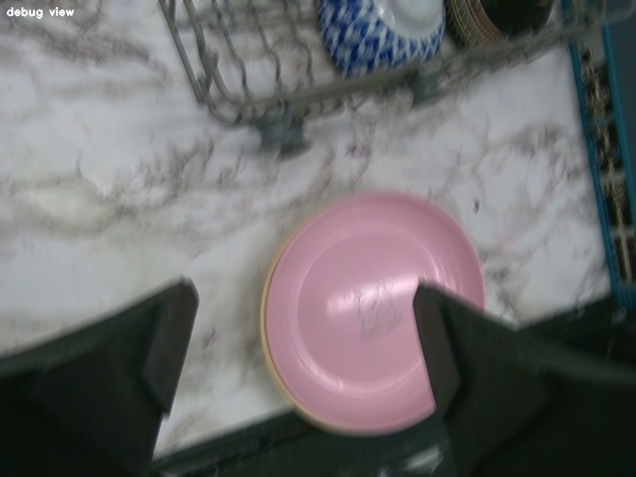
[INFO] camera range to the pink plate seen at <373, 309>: 0.342 meters
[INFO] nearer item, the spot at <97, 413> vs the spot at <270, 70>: the spot at <97, 413>
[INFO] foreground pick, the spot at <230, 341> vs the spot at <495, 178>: the spot at <230, 341>
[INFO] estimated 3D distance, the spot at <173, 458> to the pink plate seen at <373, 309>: 0.196 meters
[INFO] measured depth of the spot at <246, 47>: 0.314 meters
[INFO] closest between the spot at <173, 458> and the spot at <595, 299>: the spot at <173, 458>
